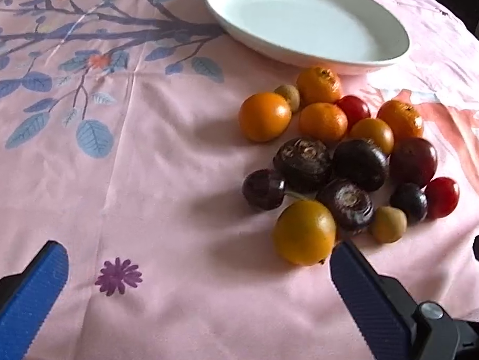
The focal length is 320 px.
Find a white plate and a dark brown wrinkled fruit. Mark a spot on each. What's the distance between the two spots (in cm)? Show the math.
White plate: at (301, 19), depth ≈ 36.9 cm
Dark brown wrinkled fruit: at (301, 161), depth ≈ 20.6 cm
Difference across the image ≈ 18.3 cm
Depth difference = 36.9 - 20.6 = 16.3 cm
Total distance = √(difference across the image² + depth difference²) = √(18.3² + 16.3²) = 24.5 cm
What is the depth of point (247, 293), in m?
0.16
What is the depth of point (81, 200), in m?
0.20
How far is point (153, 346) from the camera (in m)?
0.14
